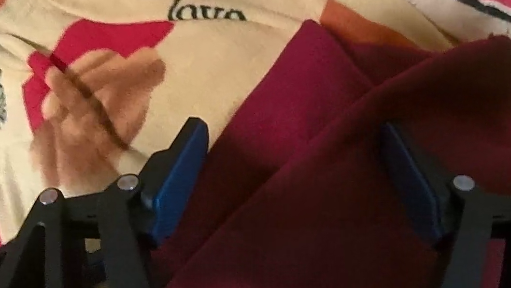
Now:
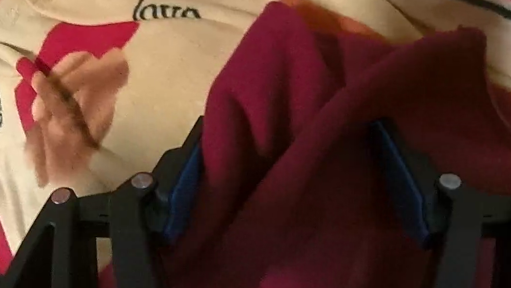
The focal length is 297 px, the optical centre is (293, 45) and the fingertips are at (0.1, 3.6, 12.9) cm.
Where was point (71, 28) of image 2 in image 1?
[93, 25]
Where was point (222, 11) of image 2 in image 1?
[267, 14]
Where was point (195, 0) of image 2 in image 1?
[238, 2]
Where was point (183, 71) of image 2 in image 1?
[226, 72]
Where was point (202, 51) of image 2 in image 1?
[247, 52]
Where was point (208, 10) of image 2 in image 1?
[253, 13]
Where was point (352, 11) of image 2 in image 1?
[388, 21]
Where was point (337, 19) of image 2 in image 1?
[375, 28]
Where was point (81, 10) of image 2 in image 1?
[105, 8]
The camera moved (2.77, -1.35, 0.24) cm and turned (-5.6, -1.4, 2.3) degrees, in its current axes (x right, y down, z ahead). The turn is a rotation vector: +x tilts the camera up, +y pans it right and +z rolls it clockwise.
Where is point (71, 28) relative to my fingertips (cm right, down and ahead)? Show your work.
In image 1: (93, 25)
Lens distortion: too large to triangulate
Depth by eye ≈ 18.5 cm
Right of the camera ≈ -17.4 cm
Down from the camera ≈ -1.3 cm
Offset = (right, down, depth) - fingertips = (-17.4, -1.3, 18.5) - (0.1, 3.6, 12.9) = (-17.5, -4.9, 5.6) cm
Would the fingertips close on that exact spot? no
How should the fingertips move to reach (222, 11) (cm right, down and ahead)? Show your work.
In image 1: (267, 14)
Lens distortion: small
Without the rotation = (267, 14) rotated by (5.6, 1.4, -2.3) degrees = (272, -15)
Parallax in x = 272 - 222 = 50 px
Pixels from centre = 272 - 293 = -21 px
Depth = (focal length * move right - pixels from centre * move ahead) / parallax = (297 * 2.77 - (-21) * 0.24) / 50 = (822.69 - (-5.04)) / 50 = 827.73 / 50 = 16.6 cm
Right of the camera = (x - centre x) * depth / focal length = (222 - 293) * 16.6 / 297 = -4.0 cm
Down from the camera = (y - centre y) * depth / focal length = (11 - 45) * 16.6 / 297 = -1.9 cm
Offset = (right, down, depth) - fingertips = (-4.0, -1.9, 16.6) - (0.1, 3.6, 12.9) = (-4.1, -5.5, 3.7) cm
Would the fingertips close on that exact spot? no
